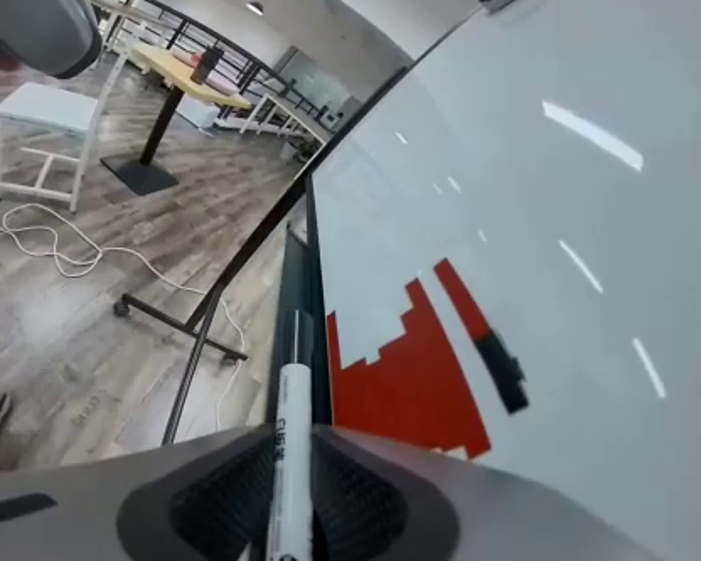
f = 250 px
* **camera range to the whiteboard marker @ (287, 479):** 9.2 centimetres.
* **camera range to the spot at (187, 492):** 4.5 centimetres.
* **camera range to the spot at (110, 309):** 70.9 centimetres.
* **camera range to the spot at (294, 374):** 12.2 centimetres.
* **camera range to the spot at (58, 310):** 53.0 centimetres.
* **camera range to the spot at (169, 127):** 186.4 centimetres.
